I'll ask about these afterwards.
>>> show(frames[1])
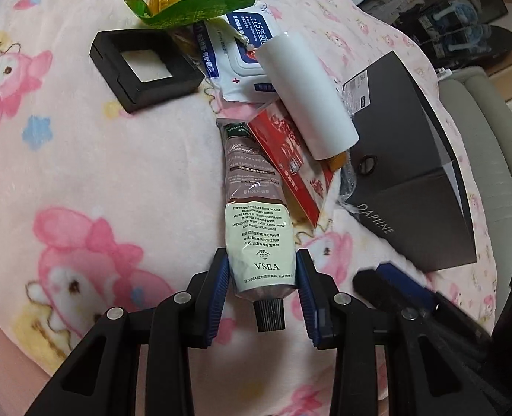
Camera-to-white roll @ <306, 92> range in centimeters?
About 14.9 cm.
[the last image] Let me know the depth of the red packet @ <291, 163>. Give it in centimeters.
About 15.4 cm.
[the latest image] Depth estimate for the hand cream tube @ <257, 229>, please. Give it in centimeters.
About 11.1 cm.
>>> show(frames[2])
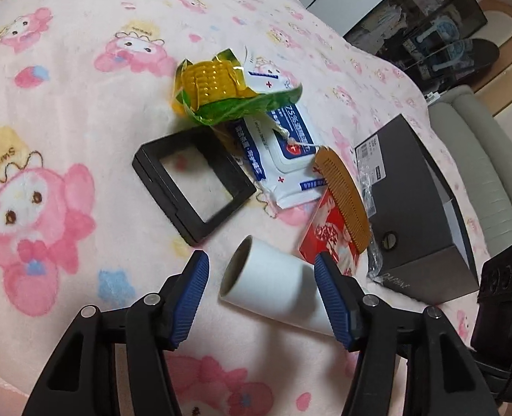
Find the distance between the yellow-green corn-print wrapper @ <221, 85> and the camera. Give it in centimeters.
About 16.4 cm.
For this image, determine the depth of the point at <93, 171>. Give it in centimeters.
About 10.6 cm.
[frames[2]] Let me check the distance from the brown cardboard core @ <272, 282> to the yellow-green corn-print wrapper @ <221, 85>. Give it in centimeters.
About 15.0 cm.
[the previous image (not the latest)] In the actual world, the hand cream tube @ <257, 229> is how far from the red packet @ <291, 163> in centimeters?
About 6.4 cm.
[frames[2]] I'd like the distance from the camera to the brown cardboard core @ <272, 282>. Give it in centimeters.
About 11.8 cm.
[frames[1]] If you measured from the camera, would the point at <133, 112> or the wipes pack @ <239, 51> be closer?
The point at <133, 112>.
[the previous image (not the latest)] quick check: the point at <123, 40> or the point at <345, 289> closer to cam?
The point at <123, 40>.
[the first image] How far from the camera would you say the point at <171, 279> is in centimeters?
About 11.0 cm.
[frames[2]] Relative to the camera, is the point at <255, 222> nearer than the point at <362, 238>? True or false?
True.
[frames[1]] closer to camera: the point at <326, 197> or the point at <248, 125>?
The point at <248, 125>.
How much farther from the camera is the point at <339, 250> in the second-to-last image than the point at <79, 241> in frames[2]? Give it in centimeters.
10.0 cm.
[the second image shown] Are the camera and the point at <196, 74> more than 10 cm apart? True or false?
True.
